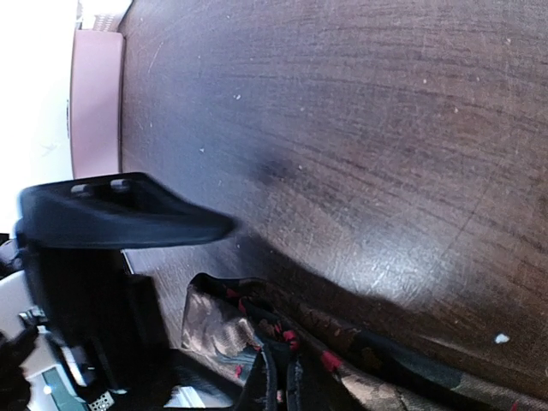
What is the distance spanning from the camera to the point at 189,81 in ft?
0.543

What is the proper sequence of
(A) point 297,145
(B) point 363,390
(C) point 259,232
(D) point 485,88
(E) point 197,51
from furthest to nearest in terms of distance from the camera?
(E) point 197,51 → (C) point 259,232 → (A) point 297,145 → (B) point 363,390 → (D) point 485,88

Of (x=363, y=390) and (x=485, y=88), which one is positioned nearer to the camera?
(x=485, y=88)

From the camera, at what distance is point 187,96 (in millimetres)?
170

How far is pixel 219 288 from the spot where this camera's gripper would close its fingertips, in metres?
0.043

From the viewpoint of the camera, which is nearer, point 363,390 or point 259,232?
point 363,390

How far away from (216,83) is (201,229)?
88 millimetres

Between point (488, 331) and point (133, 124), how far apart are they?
373 mm

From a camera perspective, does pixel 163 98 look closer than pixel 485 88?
No

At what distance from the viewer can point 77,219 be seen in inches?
3.23

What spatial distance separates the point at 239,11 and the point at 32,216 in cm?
12.5

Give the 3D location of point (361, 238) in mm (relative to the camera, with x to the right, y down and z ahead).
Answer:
(24, 10, 83)

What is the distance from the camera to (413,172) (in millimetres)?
67

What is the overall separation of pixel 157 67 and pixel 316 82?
194 millimetres

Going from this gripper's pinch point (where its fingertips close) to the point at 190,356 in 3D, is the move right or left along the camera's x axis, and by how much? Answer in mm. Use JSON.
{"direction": "left", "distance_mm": 49}

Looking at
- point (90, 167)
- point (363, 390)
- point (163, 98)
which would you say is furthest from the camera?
point (90, 167)

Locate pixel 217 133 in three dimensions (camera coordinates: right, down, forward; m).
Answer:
(-0.031, -0.036, 0.144)

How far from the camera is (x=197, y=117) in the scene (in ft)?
0.531

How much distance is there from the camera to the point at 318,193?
0.094 m

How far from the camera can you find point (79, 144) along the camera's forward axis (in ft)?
1.185

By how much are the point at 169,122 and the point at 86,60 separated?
0.273m

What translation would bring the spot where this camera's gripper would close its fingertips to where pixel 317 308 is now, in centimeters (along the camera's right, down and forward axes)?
(1.3, -1.6, 1.0)

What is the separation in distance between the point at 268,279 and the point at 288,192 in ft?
0.140

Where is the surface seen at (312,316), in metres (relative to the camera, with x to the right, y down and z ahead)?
(0.013, 0.041, 0.100)

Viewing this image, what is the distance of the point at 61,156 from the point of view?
52.2 centimetres

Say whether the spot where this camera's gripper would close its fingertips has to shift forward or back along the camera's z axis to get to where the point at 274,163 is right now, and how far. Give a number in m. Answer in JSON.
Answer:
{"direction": "forward", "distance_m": 0.018}

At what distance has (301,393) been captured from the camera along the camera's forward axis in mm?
63
